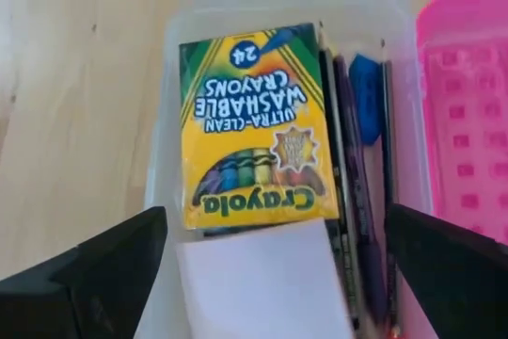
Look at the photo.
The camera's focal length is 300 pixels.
If the camera were rotated 180 degrees about its viewing axis, would the blue eraser appear to the right of the gripper?
Answer:
no
If the blue eraser slid sideways at a constant speed, which way, left or right, would get it out of the photo later?
Answer:
left
